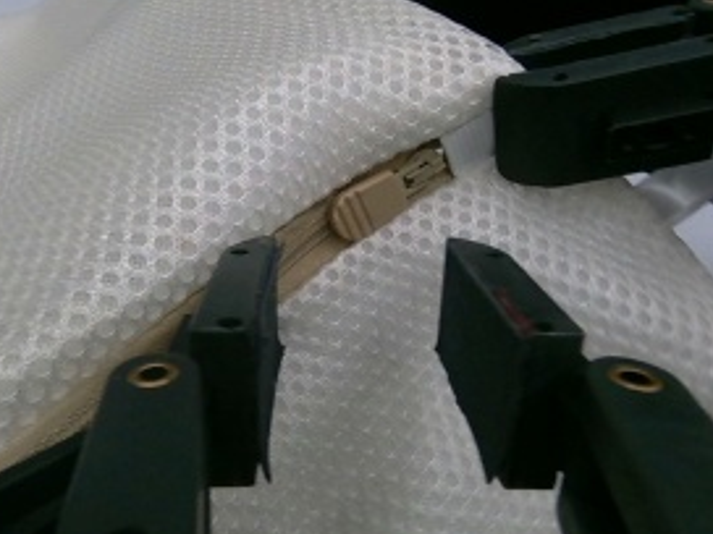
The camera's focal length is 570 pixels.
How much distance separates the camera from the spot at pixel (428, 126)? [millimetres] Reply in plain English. The camera is separated from the spot at pixel (428, 126) by 108 millimeters.
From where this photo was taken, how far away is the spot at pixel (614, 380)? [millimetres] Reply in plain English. Seen from the camera, the spot at pixel (614, 380) lies at a depth of 66 millimeters.
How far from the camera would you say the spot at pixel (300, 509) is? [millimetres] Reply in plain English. As far as I can tell, the spot at pixel (300, 509) is 105 millimeters from the camera.
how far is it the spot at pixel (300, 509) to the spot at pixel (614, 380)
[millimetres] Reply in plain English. The real-world distance between the spot at pixel (300, 509) and the spot at pixel (614, 380) is approximately 64 millimeters.
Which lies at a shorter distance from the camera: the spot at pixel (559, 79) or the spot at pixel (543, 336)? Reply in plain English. Measured from the camera, the closer of the spot at pixel (559, 79) and the spot at pixel (543, 336) is the spot at pixel (543, 336).
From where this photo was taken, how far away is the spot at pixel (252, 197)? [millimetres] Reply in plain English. Measured from the camera, the spot at pixel (252, 197) is 97 millimeters away.
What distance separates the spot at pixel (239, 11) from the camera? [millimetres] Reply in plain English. As far as I can tell, the spot at pixel (239, 11) is 147 millimeters from the camera.
